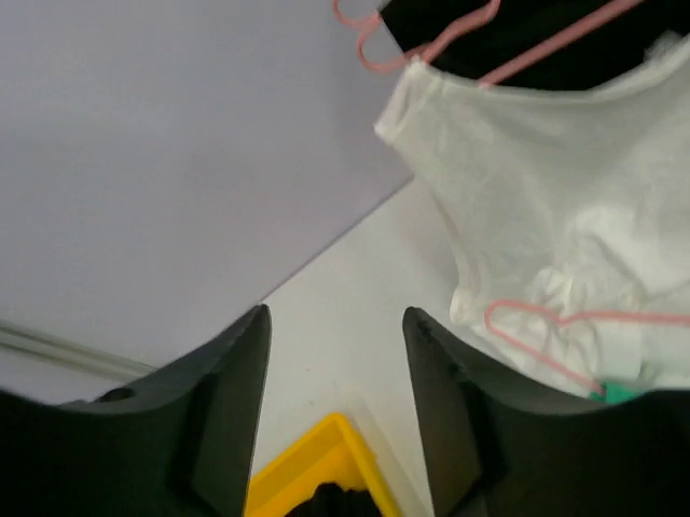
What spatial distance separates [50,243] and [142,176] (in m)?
0.16

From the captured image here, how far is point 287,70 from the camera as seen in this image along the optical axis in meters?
0.53

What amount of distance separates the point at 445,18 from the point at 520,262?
22.0cm

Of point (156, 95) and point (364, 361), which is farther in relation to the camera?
point (364, 361)

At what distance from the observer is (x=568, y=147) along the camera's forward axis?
0.32 metres

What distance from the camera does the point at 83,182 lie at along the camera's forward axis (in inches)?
20.26

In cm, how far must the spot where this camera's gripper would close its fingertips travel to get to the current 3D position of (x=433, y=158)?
16.1

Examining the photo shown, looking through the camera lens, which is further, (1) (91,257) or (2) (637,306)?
(1) (91,257)

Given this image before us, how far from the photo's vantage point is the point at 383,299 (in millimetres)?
661

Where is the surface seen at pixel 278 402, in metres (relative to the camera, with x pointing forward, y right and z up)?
(0.676, -0.109, -0.226)

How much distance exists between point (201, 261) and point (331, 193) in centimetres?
23.6

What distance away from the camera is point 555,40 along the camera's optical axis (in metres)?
0.26

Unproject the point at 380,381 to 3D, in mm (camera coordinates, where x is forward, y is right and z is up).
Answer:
(601, 48, -171)

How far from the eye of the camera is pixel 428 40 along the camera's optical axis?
0.28 m

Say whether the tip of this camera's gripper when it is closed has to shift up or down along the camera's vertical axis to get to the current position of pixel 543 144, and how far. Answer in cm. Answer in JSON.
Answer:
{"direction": "up", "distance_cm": 10.4}

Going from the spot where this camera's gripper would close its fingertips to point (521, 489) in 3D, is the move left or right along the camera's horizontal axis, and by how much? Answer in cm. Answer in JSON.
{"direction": "right", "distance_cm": 2.8}

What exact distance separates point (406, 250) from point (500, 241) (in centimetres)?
32.4

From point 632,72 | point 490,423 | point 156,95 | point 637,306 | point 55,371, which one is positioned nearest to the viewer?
point 490,423

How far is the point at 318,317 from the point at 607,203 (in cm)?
47.0

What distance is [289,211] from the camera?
0.68m

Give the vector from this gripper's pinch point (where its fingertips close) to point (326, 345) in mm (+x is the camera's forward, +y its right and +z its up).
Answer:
(529, -31, -114)

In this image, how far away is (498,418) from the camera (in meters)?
0.07

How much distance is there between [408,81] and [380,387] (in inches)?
17.91

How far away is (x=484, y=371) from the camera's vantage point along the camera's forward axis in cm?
8.7

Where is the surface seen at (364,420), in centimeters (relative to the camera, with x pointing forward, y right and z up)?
(58.6, 2.6, -22.1)

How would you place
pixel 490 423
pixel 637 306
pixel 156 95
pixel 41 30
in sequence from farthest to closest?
pixel 156 95
pixel 41 30
pixel 637 306
pixel 490 423

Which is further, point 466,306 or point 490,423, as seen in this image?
point 466,306
